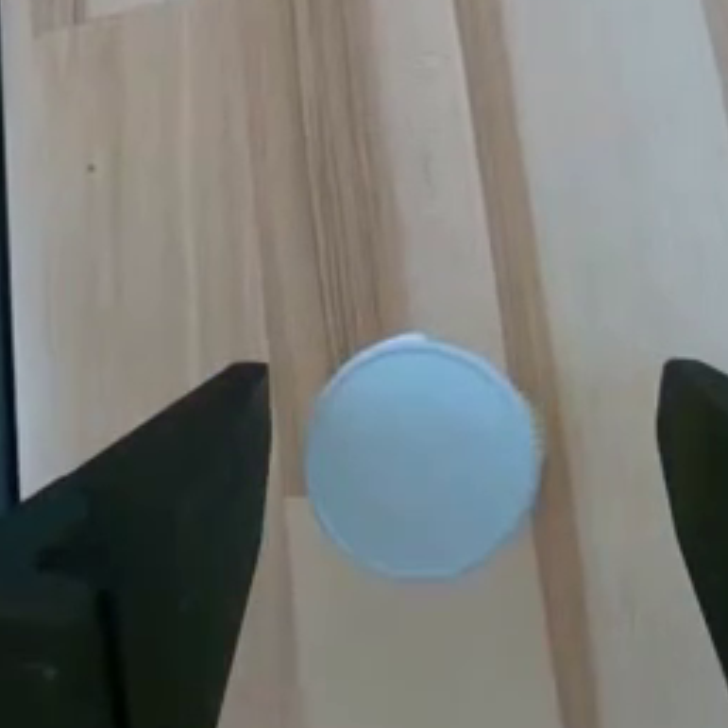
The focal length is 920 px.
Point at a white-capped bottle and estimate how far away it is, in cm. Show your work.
Position in the image: (420, 457)
Opposite edges: (331, 380), (509, 539)
Size in the image = √((509 - 331)² + (539 - 380)²) = 239 px
Actual size ≈ 2.5 cm
Depth = focal length × actual size / size in the image = 920 × 2.5 / 239 = 9.6 cm
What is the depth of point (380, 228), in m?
0.172
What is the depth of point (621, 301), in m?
0.160
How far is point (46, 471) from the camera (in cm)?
18.0
